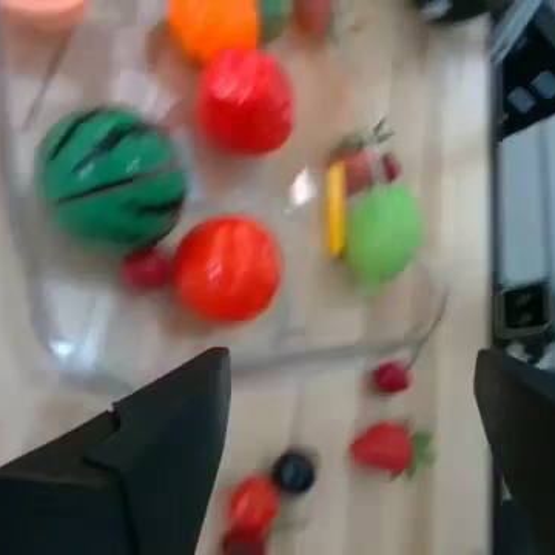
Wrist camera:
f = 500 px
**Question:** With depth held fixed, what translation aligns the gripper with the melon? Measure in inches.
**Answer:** left by 3.4, up by 1.1

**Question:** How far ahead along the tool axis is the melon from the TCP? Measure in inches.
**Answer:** 4.0

